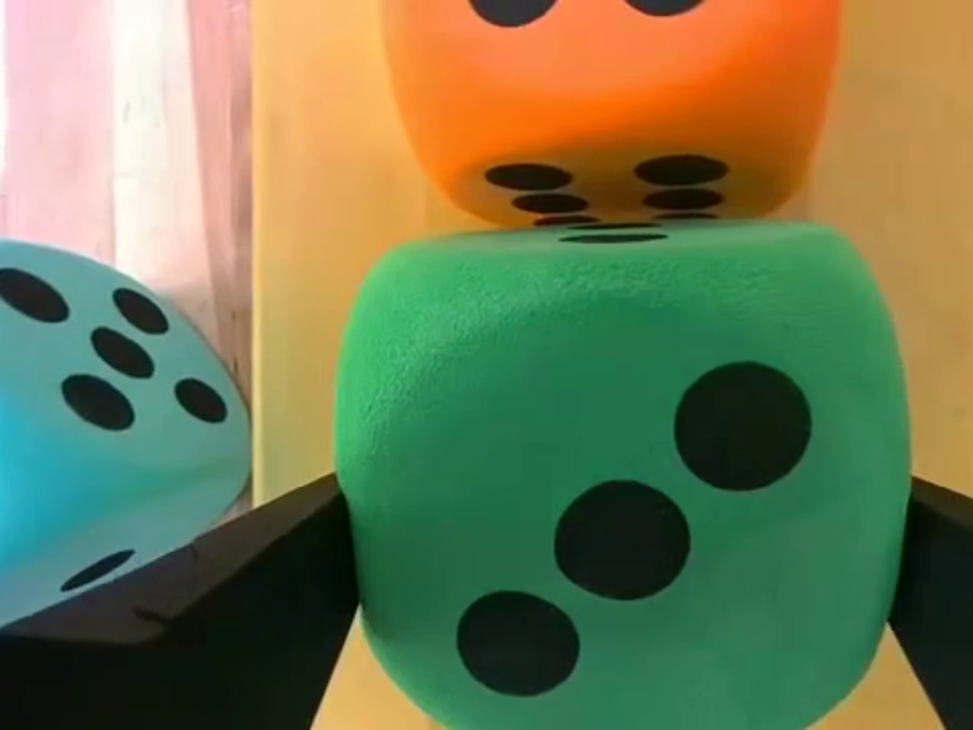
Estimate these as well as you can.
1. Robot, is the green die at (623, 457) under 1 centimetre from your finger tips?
no
